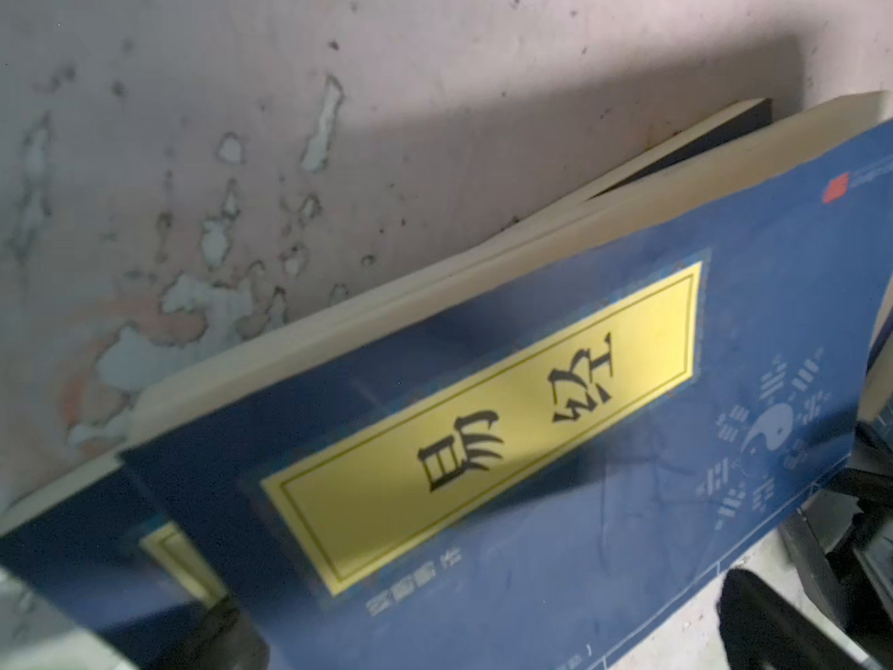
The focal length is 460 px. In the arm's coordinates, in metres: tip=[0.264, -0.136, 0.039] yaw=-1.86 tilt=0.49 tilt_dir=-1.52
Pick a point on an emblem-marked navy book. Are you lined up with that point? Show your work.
Emblem-marked navy book: at (86, 540)
Going straight down, the gripper lands at: (477, 572)
Error right in the image ≈ -0.065 m
Error up in the image ≈ 0.021 m
Image right, in the arm's axes = (cos(yaw), sin(yaw)) = (cos(-1.86), sin(-1.86)) = (-0.285, -0.958)
Image up, in the arm's axes = (-sin(yaw), cos(yaw)) = (0.958, -0.285)
Move = error right · image right + error up · image up = -0.065 · (-0.285, -0.958) + 0.021 · (0.958, -0.285) = (0.039, 0.056) m
Target = tip + move = (0.264, -0.136) + (0.039, 0.056) = (0.303, -0.080) m
Distance to move = √(0.039² + 0.056²) = 0.068 m
Lined up (within 0.02 m)? 0.068 ≥ 0.02, so no
